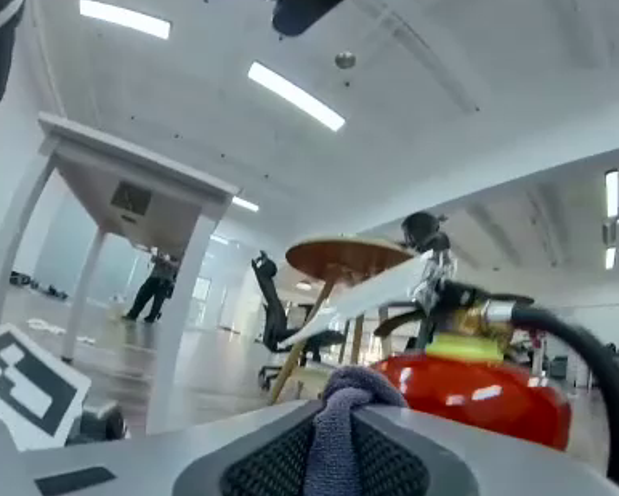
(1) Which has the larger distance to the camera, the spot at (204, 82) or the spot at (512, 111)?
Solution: spot at (204, 82)
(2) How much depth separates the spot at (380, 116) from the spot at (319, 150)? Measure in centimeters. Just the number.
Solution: 99
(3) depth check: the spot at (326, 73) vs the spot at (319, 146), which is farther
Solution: spot at (319, 146)
